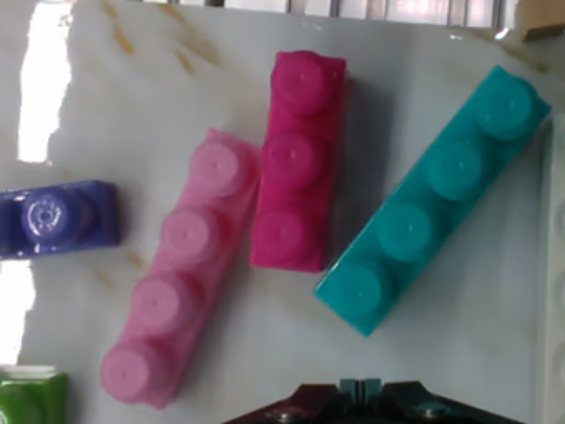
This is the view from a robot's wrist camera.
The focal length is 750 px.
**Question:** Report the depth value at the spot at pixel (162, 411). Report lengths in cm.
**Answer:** About 37 cm.

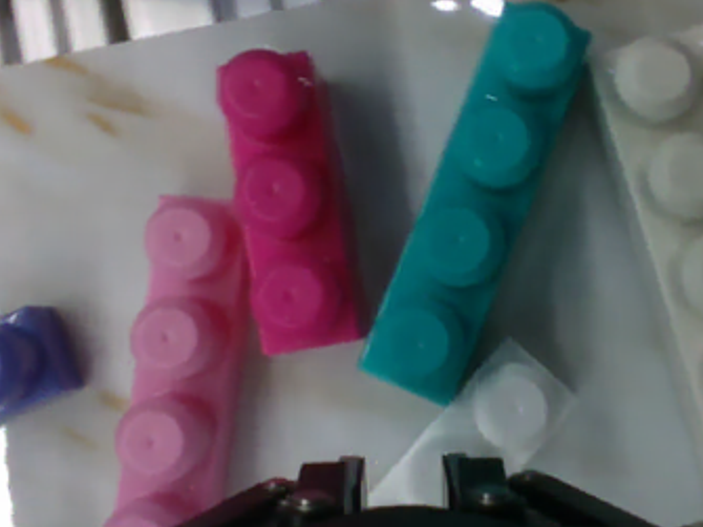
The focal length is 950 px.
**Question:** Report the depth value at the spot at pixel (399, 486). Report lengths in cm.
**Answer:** About 31 cm.

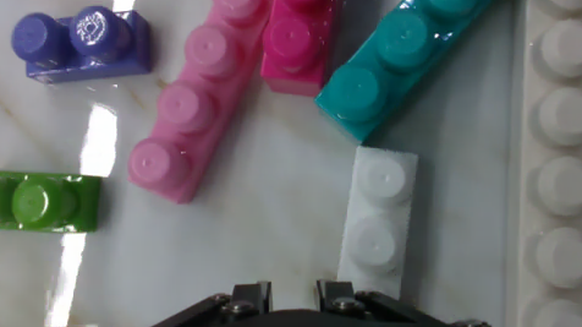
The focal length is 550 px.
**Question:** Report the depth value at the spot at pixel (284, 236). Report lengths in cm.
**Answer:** About 30 cm.

